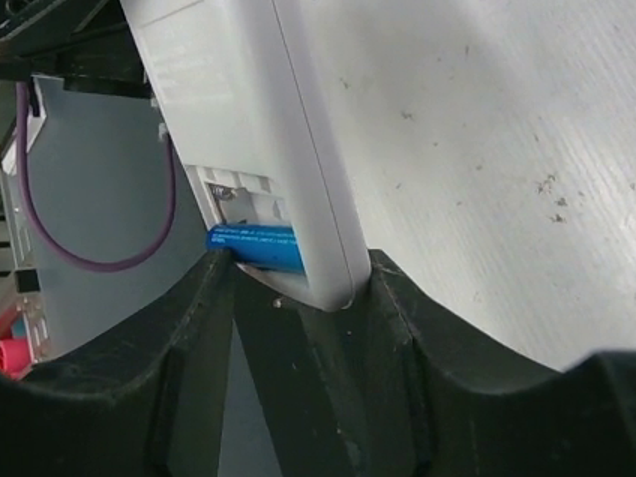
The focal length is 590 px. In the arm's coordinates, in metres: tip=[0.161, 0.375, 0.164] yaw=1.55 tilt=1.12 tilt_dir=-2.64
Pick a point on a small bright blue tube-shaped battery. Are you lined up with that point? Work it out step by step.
Small bright blue tube-shaped battery: at (266, 248)
Going straight down, the gripper lands at: (563, 237)
Offset right in the image ≈ 0.013 m (measured in the arm's xy plane; from this camera angle, the point appears left of the landing spot)
Offset up in the image ≈ 0.004 m
Image right, in the arm's axes = (cos(yaw), sin(yaw)) = (cos(1.55), sin(1.55)) = (0.021, 1.000)
Image up, in the arm's axes = (-sin(yaw), cos(yaw)) = (-1.000, 0.021)
Move = offset right · image right + offset up · image up = 0.013 · (0.021, 1.000) + 0.004 · (-1.000, 0.021) = (-0.004, 0.013) m
Target = tip + move = (0.161, 0.375) + (-0.004, 0.013) = (0.157, 0.388) m
Distance to move = √((-0.004)² + 0.013²) = 0.014 m
Lined up (within 0.02 m)? 0.014 < 0.02, so yes
